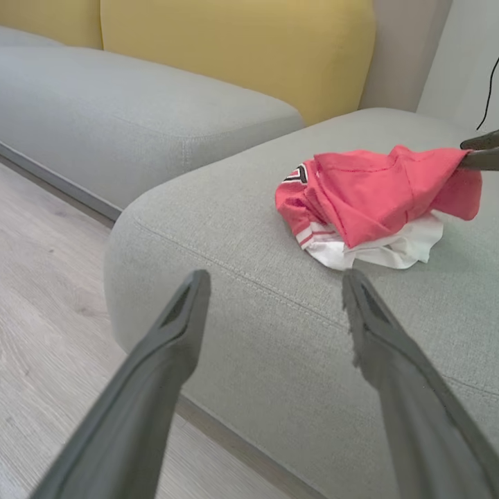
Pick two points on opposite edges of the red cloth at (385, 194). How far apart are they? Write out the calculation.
Real size ≈ 22.3 cm
Edge pixels: (276, 206), (481, 185)
Size in pixels = √((481 - 276)² + (206 - 185)²) = 206 px
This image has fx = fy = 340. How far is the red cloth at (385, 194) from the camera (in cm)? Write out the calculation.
Depth = focal length · real size / size in pixels = 340 · 22.3 / 206 = 36.8 cm
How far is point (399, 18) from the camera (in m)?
1.108
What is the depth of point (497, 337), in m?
0.319
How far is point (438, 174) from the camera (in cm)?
34.7
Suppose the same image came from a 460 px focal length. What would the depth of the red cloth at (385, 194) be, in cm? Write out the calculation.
Depth = focal length · real size / size in pixels = 460 · 22.3 / 206 = 49.8 cm
